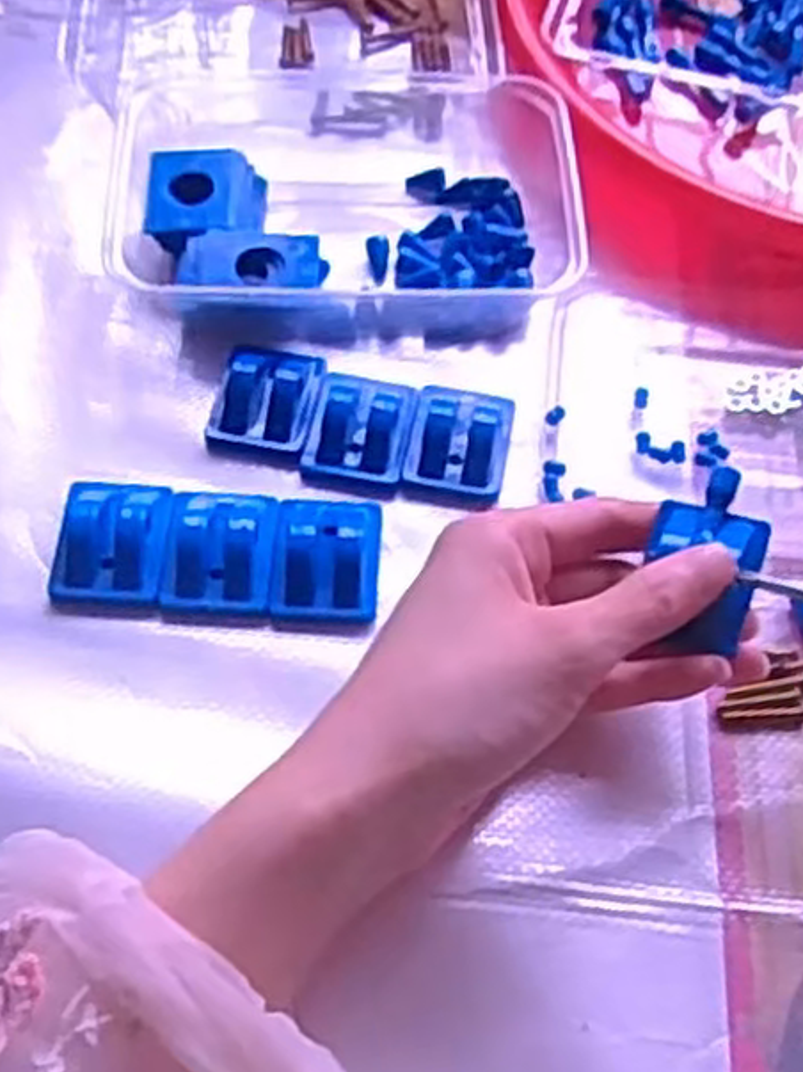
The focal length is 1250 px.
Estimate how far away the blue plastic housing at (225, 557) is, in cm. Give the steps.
Endpoints: (218, 493), (218, 622)
Actual size ≈ 4.1 cm
Apparent size = 622 - 493 = 129 px
Depth = focal length · actual size / apparent size = 1250 · 4.1 / 129 = 39.7 cm
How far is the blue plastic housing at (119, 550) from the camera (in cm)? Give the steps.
Endpoints: (111, 483), (111, 615)
Actual size ≈ 4.2 cm
Apparent size = 615 - 483 = 132 px
Depth = focal length · actual size / apparent size = 1250 · 4.2 / 132 = 39.8 cm
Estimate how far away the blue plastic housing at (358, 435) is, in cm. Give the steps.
Endpoints: (368, 379), (346, 490)
Actual size ≈ 3.9 cm
Apparent size = √((368 - 346)² + (490 - 379)²) = 113 px
Depth = focal length · actual size / apparent size = 1250 · 3.9 / 113 = 43.1 cm
